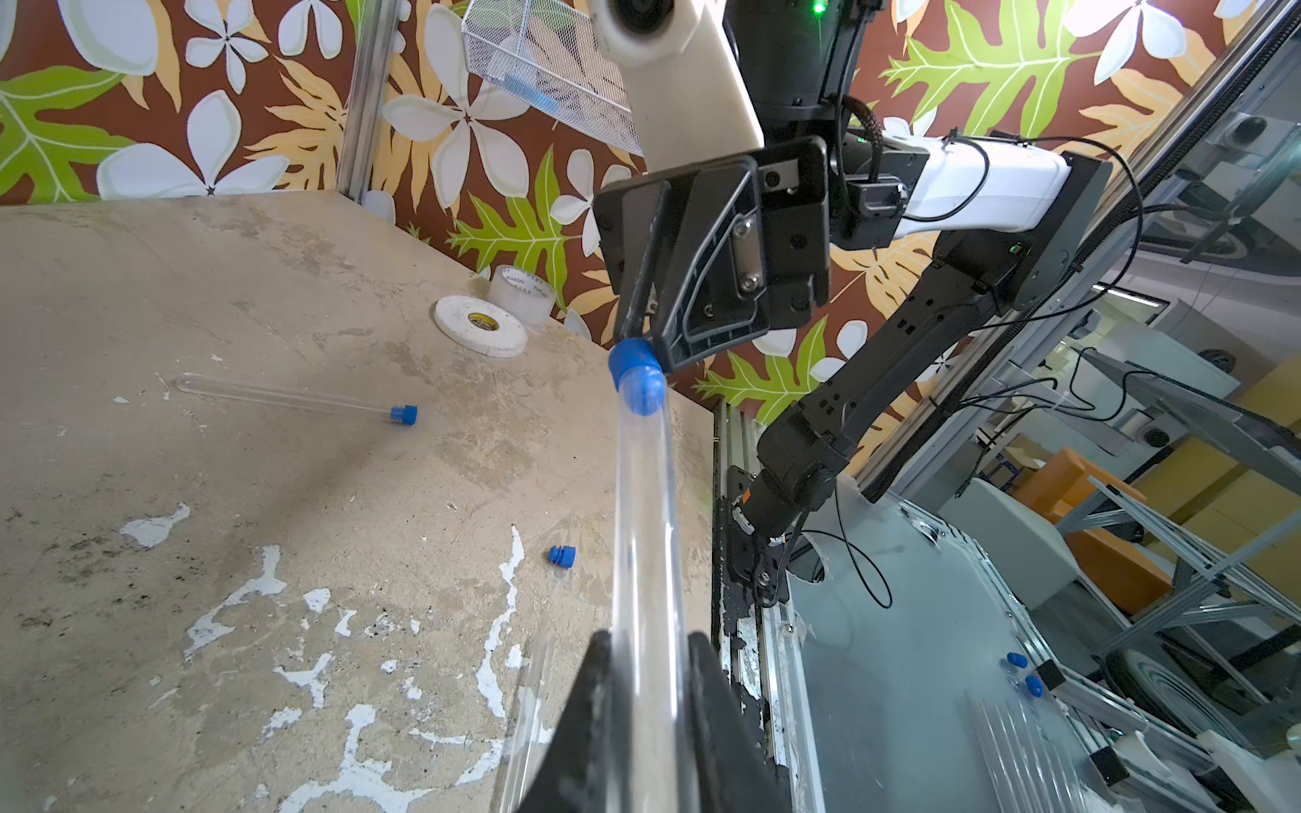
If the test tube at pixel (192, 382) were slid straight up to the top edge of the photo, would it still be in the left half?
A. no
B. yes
B

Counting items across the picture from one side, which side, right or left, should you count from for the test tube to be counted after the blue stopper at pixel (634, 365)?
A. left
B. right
B

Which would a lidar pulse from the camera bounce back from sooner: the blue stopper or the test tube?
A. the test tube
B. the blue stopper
B

